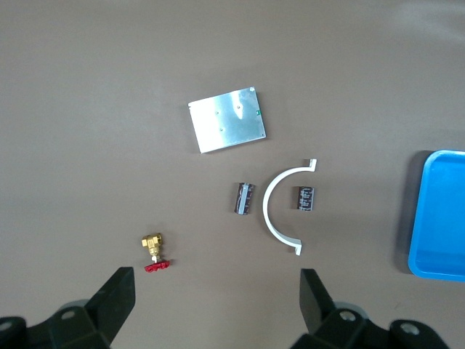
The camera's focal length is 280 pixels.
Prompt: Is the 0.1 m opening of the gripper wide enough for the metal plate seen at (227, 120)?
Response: no

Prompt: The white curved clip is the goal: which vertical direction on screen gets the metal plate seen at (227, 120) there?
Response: down

